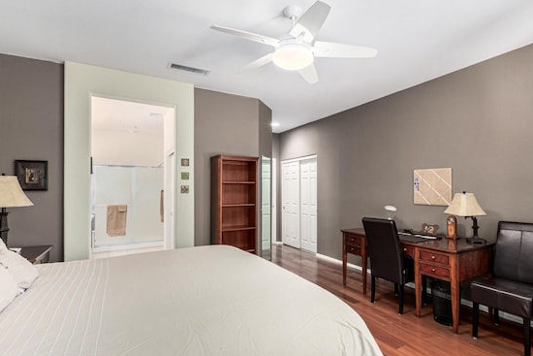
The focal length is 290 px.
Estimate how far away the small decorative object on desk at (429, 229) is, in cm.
351.2
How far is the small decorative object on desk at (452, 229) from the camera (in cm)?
318.2
